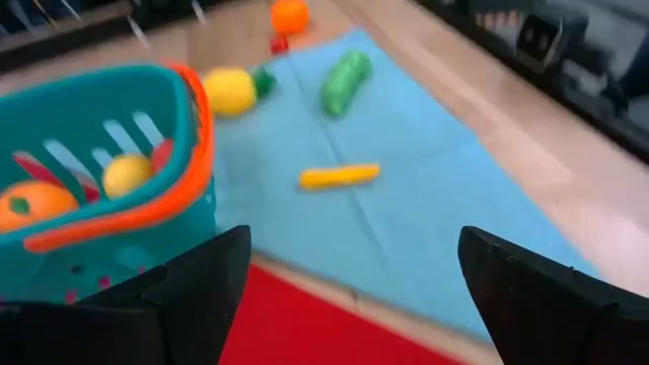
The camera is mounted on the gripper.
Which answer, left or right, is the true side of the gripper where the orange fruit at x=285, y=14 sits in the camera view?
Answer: Left
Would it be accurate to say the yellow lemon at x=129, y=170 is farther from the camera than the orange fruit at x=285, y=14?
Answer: No
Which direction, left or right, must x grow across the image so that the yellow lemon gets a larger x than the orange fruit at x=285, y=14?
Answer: Left
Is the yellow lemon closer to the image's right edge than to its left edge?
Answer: No
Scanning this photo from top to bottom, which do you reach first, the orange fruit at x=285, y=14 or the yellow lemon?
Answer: The orange fruit
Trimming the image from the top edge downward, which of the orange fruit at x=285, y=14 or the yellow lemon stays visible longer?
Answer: The yellow lemon
